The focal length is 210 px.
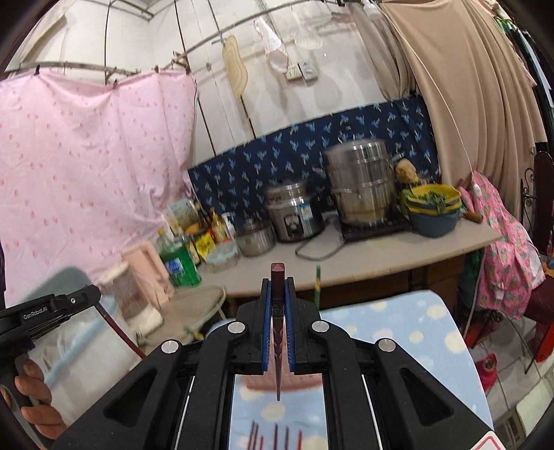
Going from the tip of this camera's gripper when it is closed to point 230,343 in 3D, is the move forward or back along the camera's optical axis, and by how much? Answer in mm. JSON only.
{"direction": "back", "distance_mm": 61}

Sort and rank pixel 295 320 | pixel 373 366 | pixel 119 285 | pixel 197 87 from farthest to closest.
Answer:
pixel 197 87
pixel 119 285
pixel 295 320
pixel 373 366

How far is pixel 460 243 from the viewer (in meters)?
0.536

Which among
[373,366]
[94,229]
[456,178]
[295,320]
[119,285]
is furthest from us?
[456,178]

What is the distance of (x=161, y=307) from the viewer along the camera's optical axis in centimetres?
69.6

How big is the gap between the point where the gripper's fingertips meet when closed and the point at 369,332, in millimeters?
419

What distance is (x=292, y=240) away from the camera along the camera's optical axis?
966 mm

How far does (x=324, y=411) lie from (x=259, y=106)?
1.372 metres

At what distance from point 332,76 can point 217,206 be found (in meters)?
1.070

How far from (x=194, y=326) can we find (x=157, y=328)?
165 millimetres

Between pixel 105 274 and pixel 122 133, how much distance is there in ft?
2.318

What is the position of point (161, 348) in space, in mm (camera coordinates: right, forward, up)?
(-42, 61, -42)

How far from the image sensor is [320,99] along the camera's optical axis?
1036mm

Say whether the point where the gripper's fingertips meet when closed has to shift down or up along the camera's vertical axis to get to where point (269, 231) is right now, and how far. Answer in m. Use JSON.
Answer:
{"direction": "up", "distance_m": 0.044}

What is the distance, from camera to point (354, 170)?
70.9 cm

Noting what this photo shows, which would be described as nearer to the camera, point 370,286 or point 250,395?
point 250,395

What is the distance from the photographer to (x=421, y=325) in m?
0.379

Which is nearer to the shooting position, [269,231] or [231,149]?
[269,231]

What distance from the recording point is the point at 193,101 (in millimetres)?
1126

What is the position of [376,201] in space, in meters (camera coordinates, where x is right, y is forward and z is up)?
(0.362, 0.732, 0.116)

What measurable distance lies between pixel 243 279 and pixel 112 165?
77.6cm

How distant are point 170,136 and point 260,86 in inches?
23.98

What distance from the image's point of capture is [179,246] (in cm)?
81.2

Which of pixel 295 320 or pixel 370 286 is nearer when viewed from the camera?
pixel 295 320

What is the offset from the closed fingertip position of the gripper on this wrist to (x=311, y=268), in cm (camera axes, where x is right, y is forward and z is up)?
(11.5, 60.6, -8.6)

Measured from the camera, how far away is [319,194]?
45.15 inches

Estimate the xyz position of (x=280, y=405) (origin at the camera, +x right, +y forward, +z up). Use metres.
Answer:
(0.004, 0.322, -0.341)
